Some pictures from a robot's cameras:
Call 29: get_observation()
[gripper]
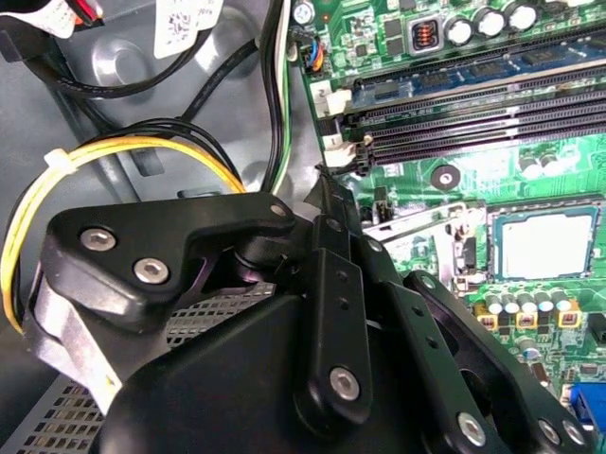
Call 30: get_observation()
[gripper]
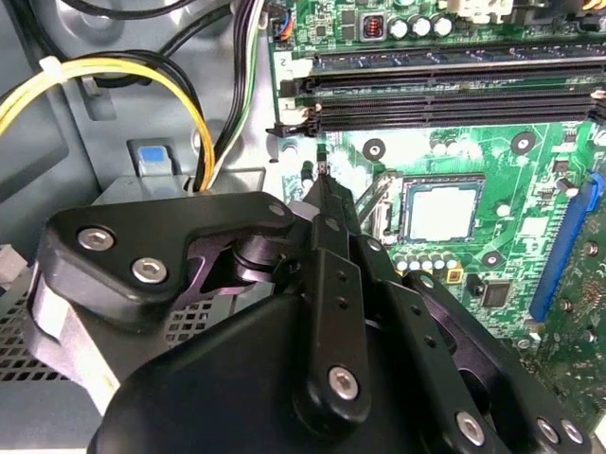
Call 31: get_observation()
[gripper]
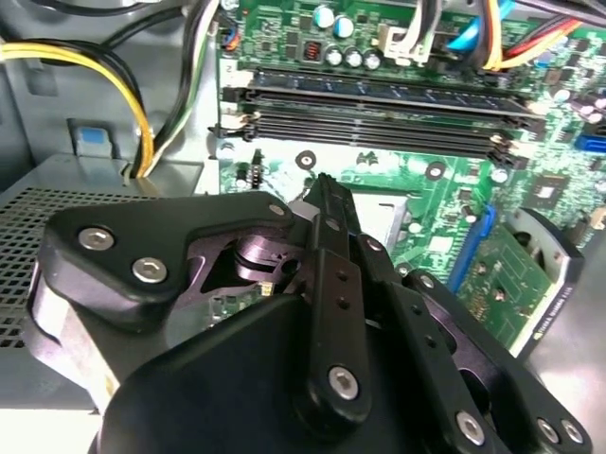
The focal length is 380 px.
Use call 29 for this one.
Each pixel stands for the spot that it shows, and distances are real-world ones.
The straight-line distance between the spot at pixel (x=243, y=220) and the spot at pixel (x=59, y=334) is 1.9 inches.
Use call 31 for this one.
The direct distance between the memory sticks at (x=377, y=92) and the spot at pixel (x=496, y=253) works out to 4.6 inches.
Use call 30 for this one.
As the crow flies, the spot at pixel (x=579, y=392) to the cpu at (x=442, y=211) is 5.1 inches.
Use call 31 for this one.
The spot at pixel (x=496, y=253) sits 8.4 inches from the camera.
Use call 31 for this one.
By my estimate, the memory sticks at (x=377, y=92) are 6.6 inches from the camera.
